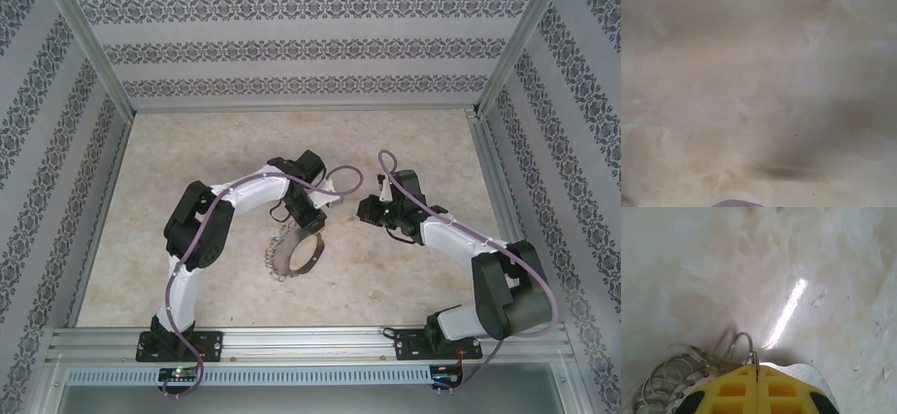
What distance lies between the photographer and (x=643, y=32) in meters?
0.20

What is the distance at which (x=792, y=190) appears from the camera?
0.16 meters

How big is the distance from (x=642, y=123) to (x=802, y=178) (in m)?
0.09

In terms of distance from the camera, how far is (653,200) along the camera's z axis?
0.619 feet

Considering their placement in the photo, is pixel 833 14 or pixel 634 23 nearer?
pixel 833 14

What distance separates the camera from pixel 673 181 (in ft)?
0.60

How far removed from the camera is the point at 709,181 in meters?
0.17

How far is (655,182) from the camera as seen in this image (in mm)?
189

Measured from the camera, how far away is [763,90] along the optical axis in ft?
0.54

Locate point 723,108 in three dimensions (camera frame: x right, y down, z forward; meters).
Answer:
(-0.017, 0.002, 0.174)

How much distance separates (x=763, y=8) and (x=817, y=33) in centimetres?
2.7

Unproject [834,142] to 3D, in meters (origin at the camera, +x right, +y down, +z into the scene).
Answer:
(0.028, 0.015, 0.152)

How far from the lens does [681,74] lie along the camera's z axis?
0.18 m

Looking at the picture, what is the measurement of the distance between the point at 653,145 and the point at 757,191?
0.06 metres

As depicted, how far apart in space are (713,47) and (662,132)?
5.1cm

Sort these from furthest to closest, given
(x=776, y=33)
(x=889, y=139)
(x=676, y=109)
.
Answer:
(x=676, y=109)
(x=776, y=33)
(x=889, y=139)

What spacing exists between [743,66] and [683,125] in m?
0.04

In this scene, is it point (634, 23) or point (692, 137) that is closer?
point (692, 137)

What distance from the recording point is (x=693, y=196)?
0.18 metres

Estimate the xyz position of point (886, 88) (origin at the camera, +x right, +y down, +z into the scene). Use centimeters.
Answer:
(4.5, -0.6, 14.5)

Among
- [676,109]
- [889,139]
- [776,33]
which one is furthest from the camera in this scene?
[676,109]

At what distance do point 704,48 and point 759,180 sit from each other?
0.219 feet
